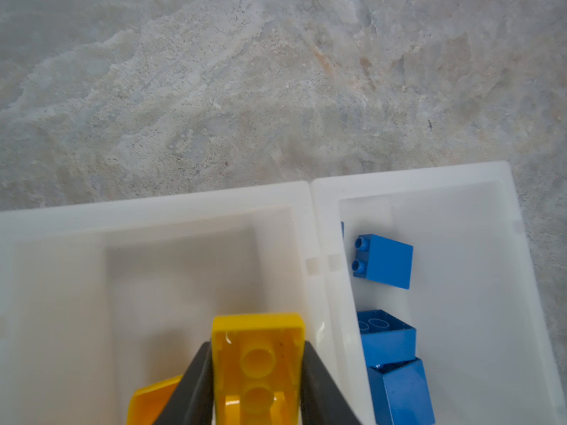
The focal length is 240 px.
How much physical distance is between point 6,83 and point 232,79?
0.149 meters

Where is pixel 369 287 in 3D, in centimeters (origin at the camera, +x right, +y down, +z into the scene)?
(6.8, 5.7, 20.2)

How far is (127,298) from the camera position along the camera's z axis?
0.141 m

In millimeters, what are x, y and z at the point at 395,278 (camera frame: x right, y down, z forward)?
(82, 47, 189)

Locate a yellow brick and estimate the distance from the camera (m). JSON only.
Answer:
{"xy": [256, 367], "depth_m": 0.077}

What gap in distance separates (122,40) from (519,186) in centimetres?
38.0

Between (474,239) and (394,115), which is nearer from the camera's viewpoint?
(474,239)

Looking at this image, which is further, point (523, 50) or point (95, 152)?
point (523, 50)

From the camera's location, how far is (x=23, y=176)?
0.436 feet

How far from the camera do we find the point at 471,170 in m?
0.140

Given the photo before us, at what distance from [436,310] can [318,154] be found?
135 mm

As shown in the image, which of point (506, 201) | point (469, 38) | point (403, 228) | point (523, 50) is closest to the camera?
point (506, 201)

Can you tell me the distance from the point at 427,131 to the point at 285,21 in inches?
6.30

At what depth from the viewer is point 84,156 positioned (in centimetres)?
14.5

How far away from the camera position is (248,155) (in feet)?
0.599

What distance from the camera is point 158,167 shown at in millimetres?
160

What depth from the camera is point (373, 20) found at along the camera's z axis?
241 mm

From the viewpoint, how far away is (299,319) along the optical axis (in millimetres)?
84
